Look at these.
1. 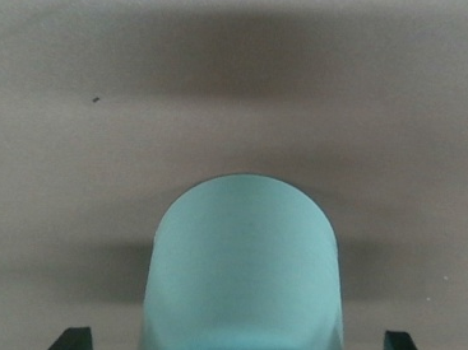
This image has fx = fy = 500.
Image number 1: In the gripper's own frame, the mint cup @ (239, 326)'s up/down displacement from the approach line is 2.5cm up.
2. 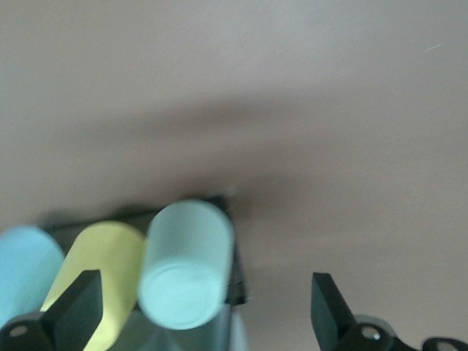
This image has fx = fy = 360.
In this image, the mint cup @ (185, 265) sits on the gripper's left.
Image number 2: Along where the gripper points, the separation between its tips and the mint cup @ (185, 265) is 7.9cm.
